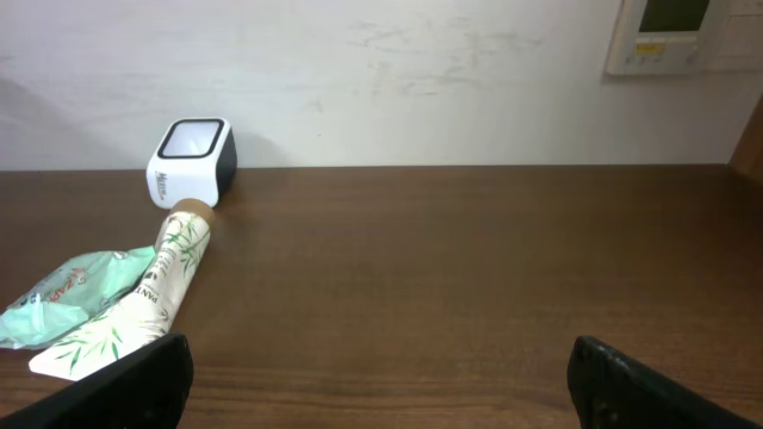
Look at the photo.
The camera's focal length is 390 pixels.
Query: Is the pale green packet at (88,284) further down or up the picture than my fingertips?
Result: The pale green packet at (88,284) is further up in the picture.
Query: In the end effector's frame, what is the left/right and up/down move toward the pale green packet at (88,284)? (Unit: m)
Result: It's 0.245 metres left and 0.118 metres down in the gripper's frame.
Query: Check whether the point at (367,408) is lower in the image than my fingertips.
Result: Yes.
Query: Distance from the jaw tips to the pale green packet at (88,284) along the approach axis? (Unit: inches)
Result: Approximately 7.7 inches.
